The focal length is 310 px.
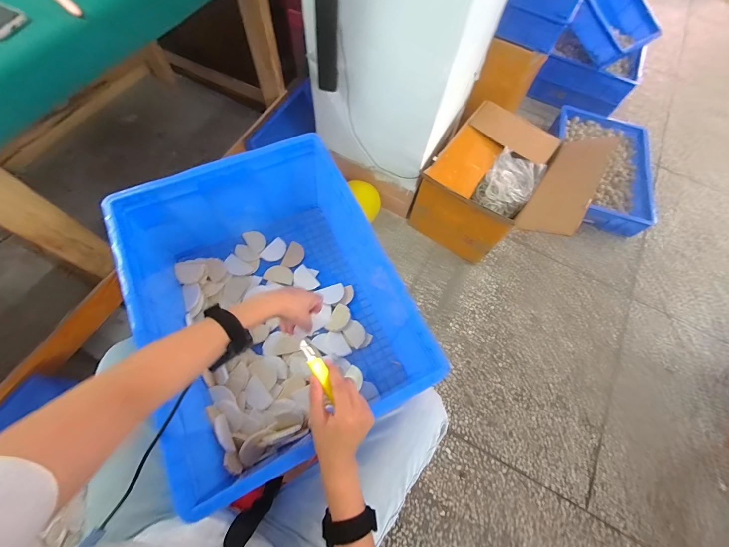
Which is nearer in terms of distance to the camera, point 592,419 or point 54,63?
point 54,63

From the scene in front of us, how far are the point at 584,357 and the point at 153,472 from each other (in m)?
1.300

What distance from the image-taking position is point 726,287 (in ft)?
4.081

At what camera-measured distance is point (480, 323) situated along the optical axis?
1180mm

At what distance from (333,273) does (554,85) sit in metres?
1.605

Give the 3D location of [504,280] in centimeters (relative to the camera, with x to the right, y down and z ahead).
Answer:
(56.1, 2.6, 125.8)

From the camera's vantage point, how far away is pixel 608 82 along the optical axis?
4.837ft

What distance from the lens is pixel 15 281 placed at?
43.45 inches

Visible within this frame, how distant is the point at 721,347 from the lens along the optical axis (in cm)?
115.3

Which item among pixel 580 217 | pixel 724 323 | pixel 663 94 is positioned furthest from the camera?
pixel 663 94

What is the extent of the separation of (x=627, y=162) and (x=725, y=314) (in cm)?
72.2

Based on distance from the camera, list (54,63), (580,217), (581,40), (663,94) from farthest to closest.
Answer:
(663,94) > (581,40) > (580,217) > (54,63)

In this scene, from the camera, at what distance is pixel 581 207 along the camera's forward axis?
0.940m

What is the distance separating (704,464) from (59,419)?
1.618 metres

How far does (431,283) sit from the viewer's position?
1.161 m

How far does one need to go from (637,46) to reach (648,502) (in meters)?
1.847

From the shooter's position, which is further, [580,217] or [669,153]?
[669,153]

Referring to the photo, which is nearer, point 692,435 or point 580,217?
point 580,217

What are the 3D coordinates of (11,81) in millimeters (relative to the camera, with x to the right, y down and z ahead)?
(-634, -345, 564)

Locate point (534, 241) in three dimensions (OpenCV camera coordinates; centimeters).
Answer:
(71.8, -13.4, 132.9)

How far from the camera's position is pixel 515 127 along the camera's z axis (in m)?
1.164

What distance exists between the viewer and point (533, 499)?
3.153 ft

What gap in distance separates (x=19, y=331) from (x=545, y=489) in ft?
6.200
